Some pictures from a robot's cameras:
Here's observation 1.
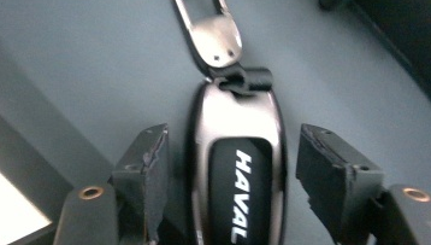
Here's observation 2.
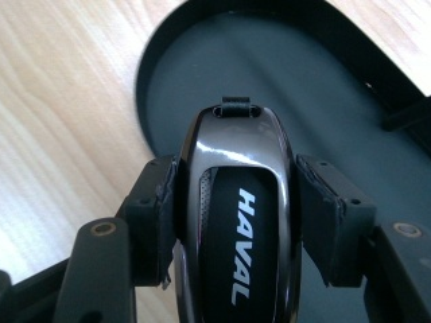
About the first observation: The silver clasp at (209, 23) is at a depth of 11.8 cm.
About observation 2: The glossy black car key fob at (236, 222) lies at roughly 8.6 cm from the camera.
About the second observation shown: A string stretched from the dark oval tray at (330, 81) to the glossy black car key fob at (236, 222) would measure 16.8 cm.
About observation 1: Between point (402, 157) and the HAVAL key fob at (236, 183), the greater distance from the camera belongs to point (402, 157).
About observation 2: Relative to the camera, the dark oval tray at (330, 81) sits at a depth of 21.4 cm.
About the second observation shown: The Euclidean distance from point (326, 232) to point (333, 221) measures 0.5 cm.
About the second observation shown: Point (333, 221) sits 7.2 cm from the camera.
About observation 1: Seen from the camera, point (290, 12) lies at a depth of 12.5 cm.
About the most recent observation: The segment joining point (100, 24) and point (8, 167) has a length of 12.3 cm.
